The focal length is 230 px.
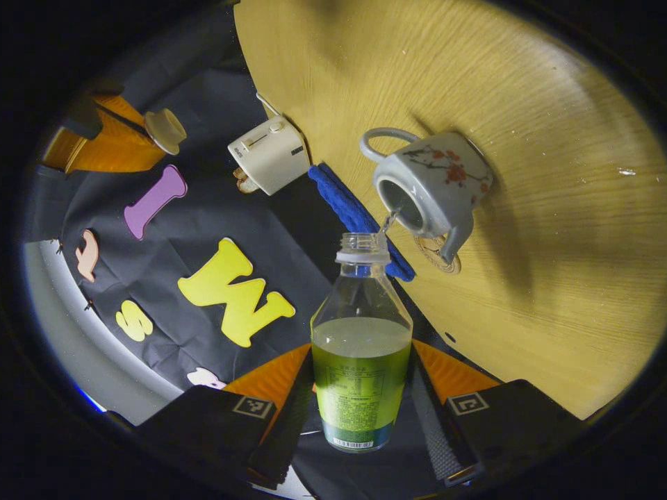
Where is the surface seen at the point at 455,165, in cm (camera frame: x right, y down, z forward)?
(6.4, -5.2, 9.8)

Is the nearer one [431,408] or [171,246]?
[431,408]

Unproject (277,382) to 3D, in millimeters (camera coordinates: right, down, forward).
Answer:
(-29, 71, 86)

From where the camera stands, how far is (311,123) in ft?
1.02

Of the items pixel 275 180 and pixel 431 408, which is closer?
pixel 431 408

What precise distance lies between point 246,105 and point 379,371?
842mm

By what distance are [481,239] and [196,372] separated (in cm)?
103.7

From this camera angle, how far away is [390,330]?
100mm

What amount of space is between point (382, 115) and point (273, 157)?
0.997ft

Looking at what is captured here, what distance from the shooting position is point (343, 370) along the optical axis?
9.5 centimetres

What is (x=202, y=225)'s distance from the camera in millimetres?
604

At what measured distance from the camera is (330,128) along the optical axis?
0.891ft

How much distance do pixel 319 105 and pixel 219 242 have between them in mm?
528

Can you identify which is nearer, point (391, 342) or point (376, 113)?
point (391, 342)

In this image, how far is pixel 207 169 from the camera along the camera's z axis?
58.5 cm

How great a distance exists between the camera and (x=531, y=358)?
17.8cm

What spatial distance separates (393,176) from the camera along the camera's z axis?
0.349ft
